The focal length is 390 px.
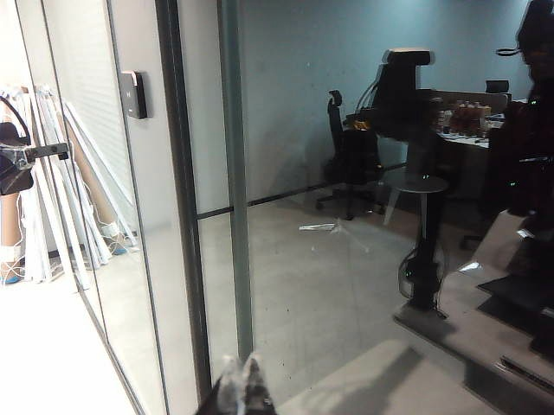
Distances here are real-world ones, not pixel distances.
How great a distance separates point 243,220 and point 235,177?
8.2 centimetres

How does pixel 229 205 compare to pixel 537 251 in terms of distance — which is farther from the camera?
pixel 537 251

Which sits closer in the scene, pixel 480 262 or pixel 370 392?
pixel 370 392

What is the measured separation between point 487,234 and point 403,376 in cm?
70.2

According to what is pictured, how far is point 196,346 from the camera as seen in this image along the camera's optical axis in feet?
2.46

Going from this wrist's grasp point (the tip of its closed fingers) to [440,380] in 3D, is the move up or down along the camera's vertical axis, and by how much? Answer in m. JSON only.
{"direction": "down", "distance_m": 0.361}

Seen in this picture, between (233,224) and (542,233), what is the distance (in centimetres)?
107.9

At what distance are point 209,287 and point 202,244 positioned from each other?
3.70 inches

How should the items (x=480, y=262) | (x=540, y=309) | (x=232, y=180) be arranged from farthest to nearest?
(x=480, y=262) → (x=540, y=309) → (x=232, y=180)

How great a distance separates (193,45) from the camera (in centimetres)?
61.4

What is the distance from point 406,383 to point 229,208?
0.57 m

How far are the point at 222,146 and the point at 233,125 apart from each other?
0.05 m

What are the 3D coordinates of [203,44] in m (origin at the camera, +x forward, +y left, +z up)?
(0.615, 0.122, 0.252)

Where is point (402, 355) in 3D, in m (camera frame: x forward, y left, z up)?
(0.978, -0.297, -0.371)

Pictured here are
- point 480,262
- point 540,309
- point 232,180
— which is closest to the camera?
point 232,180

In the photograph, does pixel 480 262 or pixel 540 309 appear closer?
pixel 540 309

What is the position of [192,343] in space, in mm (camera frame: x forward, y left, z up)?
(760, 172, -265)

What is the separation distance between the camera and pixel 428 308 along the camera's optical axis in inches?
43.20

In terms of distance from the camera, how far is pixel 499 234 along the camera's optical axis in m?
1.35

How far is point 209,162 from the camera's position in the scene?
2.237 feet

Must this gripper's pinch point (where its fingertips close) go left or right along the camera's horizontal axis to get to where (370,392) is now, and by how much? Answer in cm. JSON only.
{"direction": "right", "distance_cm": 20.2}

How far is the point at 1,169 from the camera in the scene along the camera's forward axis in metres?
0.35

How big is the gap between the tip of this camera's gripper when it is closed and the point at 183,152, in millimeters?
603

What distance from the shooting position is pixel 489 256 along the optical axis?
4.325 feet

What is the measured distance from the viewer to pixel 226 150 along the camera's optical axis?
0.67 m

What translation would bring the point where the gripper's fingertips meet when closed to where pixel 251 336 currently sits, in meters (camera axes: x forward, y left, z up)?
(0.698, 0.053, -0.226)

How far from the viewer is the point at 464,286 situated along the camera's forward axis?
1.20m
